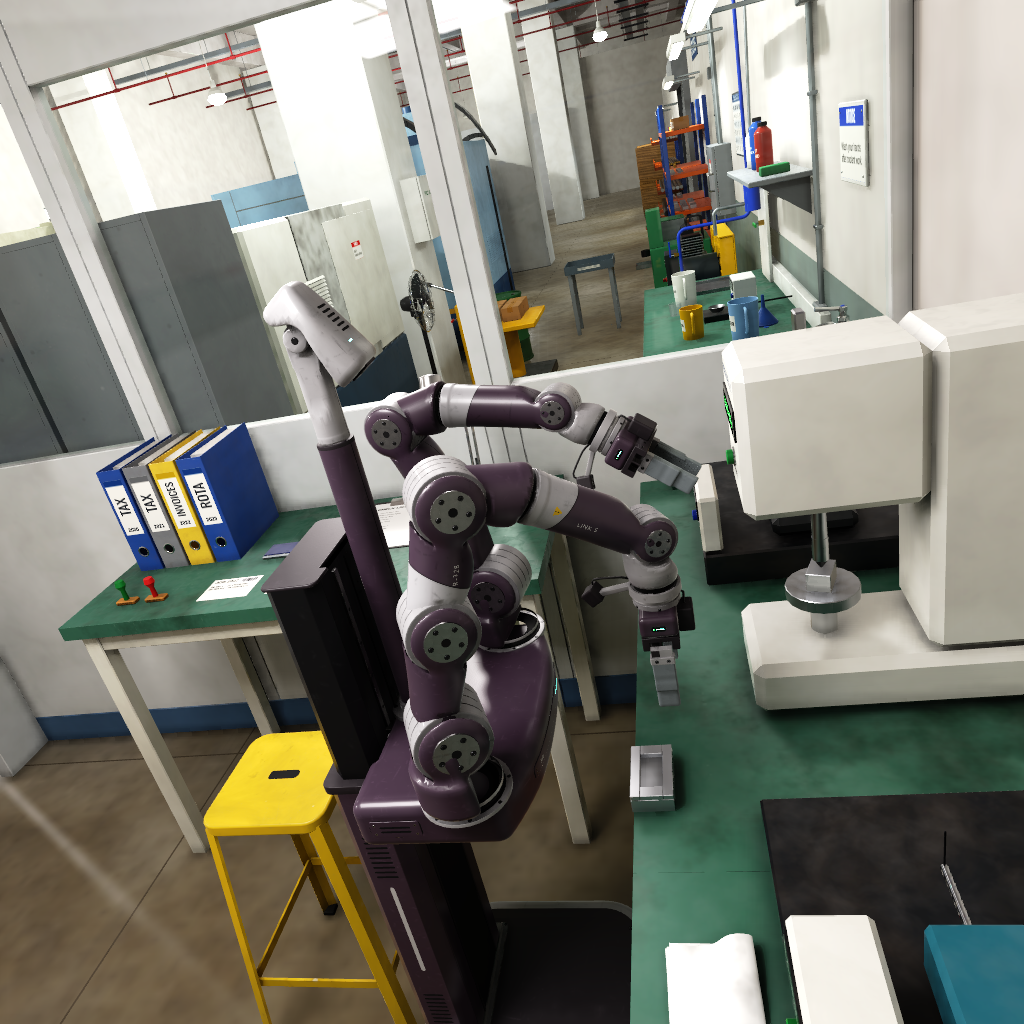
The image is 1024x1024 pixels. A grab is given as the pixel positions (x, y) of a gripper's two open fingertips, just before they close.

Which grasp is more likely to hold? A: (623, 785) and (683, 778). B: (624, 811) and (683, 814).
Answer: A

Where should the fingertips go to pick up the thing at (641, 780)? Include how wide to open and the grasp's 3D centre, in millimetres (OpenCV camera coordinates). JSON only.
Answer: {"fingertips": [[625, 783], [681, 780]], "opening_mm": 81, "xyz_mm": [204, 391, 1120]}

